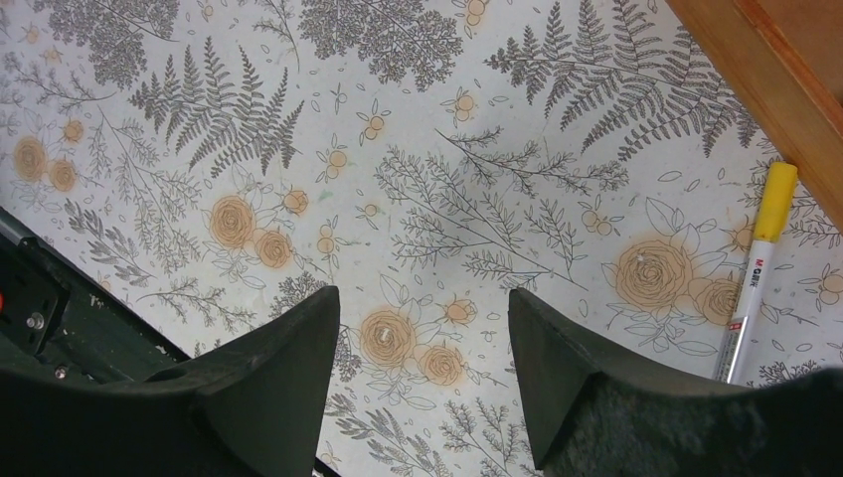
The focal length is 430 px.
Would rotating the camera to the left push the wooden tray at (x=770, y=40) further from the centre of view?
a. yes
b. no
a. yes
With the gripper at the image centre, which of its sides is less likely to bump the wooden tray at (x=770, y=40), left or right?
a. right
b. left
b. left
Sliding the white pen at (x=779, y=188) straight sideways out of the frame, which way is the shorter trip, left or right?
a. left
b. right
b. right
